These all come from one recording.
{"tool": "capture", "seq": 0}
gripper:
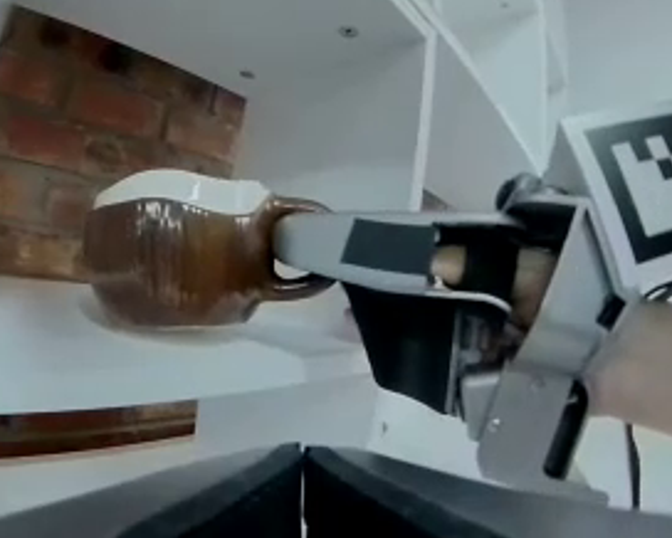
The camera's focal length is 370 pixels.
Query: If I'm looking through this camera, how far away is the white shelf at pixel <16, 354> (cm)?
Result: Maybe 11.1 cm.
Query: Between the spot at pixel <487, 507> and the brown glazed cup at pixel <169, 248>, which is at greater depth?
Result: The brown glazed cup at pixel <169, 248> is more distant.
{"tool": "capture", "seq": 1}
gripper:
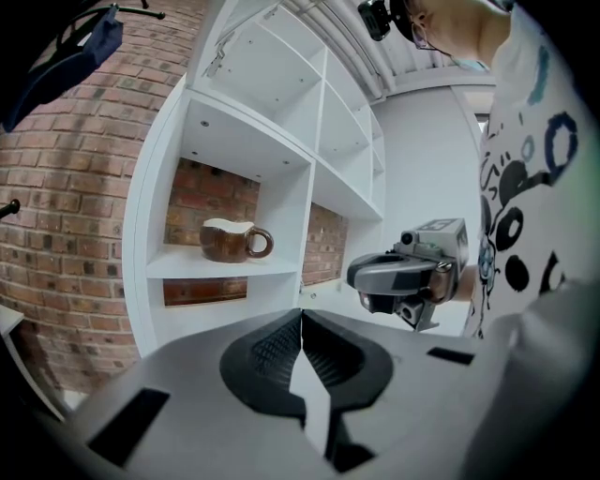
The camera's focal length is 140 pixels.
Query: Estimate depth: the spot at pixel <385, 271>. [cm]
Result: Roughly 12.7 cm from the viewpoint.
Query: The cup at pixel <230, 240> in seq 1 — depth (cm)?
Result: That's 20.8 cm.
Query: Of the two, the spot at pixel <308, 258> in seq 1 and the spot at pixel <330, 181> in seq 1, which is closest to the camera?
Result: Should be the spot at pixel <330, 181> in seq 1.
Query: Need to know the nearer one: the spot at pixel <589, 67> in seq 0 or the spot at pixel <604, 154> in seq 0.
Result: The spot at pixel <604, 154> in seq 0, by the look of it.
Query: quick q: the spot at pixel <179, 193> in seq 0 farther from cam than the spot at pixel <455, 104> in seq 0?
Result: no
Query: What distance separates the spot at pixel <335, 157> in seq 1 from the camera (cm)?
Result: Around 72.2 cm.
